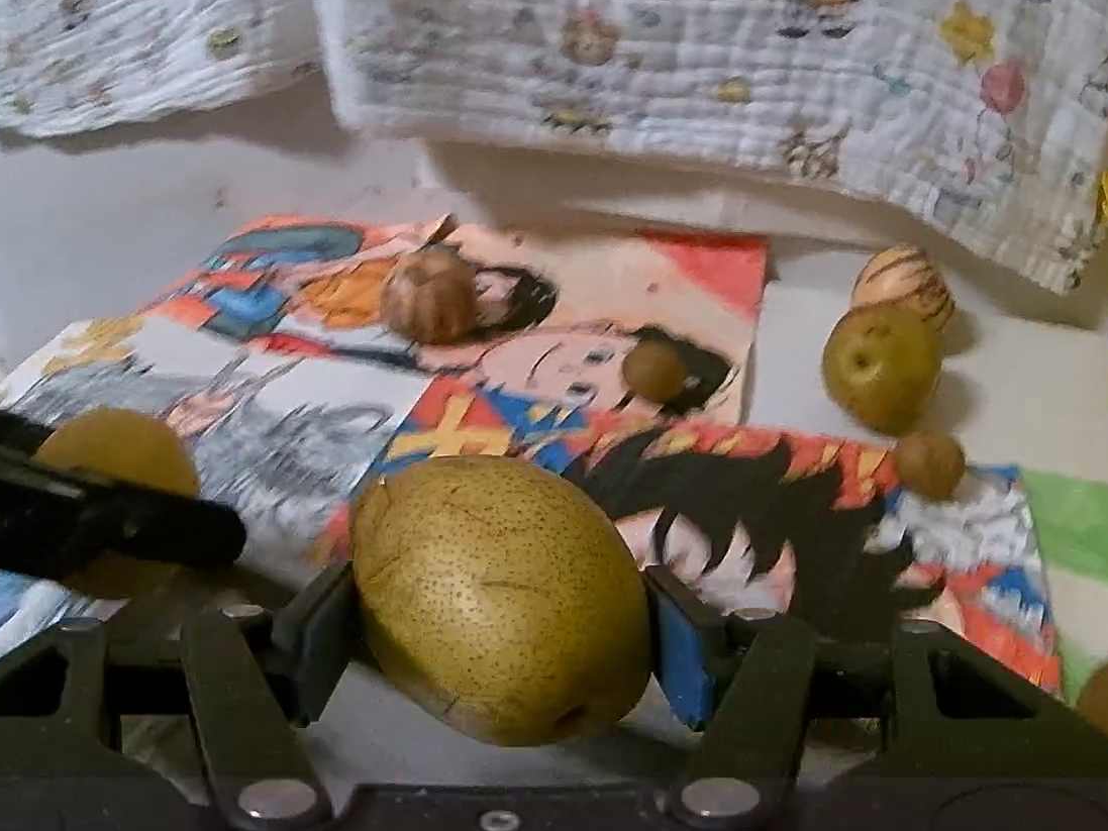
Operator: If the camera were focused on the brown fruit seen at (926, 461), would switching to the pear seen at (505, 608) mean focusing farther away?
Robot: No.
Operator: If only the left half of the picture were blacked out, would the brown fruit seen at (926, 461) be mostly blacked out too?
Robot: No.
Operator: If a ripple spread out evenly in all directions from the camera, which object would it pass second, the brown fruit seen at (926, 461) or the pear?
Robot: The brown fruit.
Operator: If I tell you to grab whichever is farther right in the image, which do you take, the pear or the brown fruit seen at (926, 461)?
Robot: The brown fruit.
